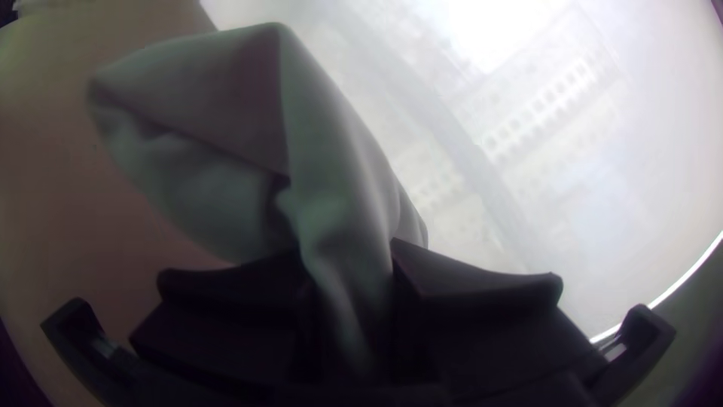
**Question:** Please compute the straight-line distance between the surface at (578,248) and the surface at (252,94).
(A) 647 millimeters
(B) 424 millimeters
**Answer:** A

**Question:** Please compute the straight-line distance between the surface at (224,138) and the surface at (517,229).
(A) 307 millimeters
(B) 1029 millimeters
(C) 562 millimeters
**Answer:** C

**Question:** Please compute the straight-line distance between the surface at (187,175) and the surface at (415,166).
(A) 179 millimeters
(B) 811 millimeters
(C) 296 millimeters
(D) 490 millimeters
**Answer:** D

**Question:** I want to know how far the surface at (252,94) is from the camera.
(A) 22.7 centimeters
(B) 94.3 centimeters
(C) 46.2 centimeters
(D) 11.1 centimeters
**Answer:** D

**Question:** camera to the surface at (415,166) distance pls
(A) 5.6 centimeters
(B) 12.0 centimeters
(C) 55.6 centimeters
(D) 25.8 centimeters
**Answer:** C

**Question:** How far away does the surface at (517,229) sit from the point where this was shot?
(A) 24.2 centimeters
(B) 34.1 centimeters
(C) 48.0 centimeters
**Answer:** C

